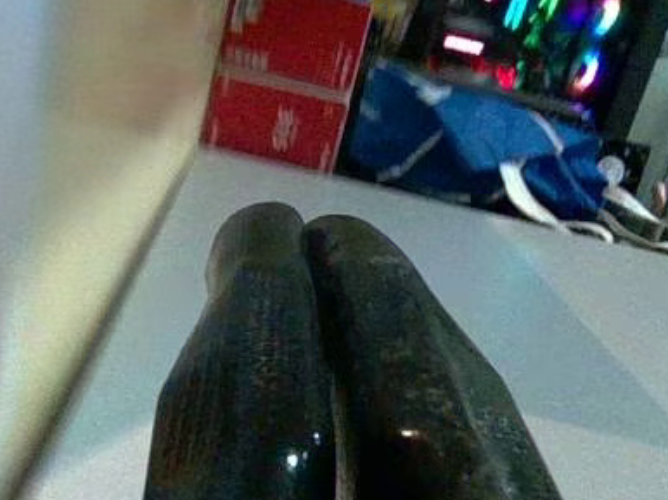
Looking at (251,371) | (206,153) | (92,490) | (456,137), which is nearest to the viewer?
(251,371)

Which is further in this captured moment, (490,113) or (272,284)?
(490,113)

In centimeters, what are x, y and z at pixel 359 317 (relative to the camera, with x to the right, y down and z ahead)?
(0.2, 0.7, 7.2)

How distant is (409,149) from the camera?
0.92m

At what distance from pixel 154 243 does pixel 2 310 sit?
0.28 meters

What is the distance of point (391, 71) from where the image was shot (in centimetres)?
90.7

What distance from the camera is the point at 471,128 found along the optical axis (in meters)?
0.91

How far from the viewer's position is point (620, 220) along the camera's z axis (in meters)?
1.00

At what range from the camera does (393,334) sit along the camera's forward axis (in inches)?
2.73

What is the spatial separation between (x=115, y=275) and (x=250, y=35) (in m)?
0.46

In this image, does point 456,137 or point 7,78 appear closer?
point 7,78

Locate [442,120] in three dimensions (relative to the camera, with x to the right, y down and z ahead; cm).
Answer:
(13.6, -16.7, 90.0)

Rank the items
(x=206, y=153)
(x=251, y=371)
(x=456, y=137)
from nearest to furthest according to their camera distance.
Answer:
(x=251, y=371), (x=206, y=153), (x=456, y=137)

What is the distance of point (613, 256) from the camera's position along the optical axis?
820 mm

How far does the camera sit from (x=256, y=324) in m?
0.07

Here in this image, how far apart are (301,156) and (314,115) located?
0.168 ft

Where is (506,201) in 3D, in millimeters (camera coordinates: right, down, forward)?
(222, -65, 939)

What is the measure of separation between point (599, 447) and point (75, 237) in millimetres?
292

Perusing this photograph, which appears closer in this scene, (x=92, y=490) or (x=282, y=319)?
(x=282, y=319)

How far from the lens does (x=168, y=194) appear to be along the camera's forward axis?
590mm

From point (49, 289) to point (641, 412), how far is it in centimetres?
36.0

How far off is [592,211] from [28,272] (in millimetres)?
873

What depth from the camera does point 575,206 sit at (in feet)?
3.16
